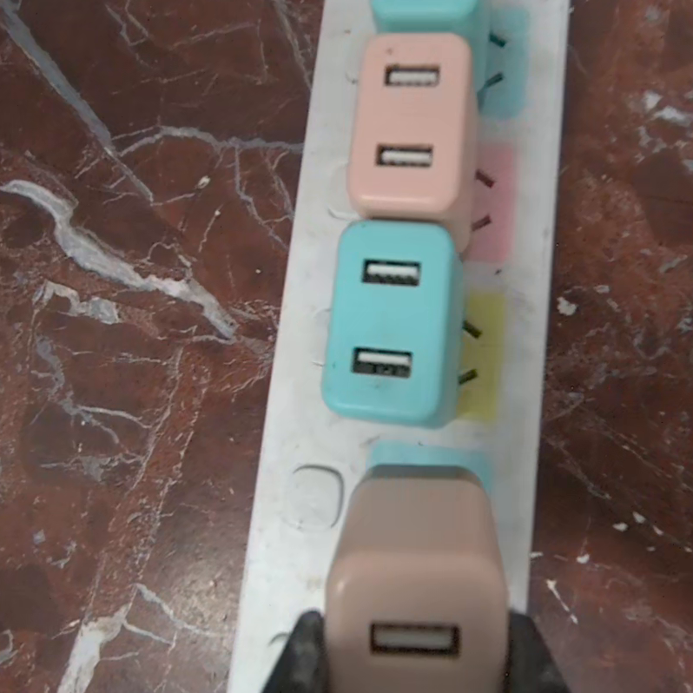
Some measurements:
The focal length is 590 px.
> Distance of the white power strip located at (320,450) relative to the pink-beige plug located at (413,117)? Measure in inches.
Around 3.5 in.
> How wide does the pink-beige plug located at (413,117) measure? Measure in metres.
That'd be about 0.027 m.
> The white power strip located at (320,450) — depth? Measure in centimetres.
The white power strip located at (320,450) sits about 16.7 cm away.
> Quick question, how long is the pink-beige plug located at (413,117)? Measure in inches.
Roughly 1.6 in at its longest.
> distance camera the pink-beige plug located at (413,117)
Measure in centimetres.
Roughly 13.0 cm from the viewpoint.
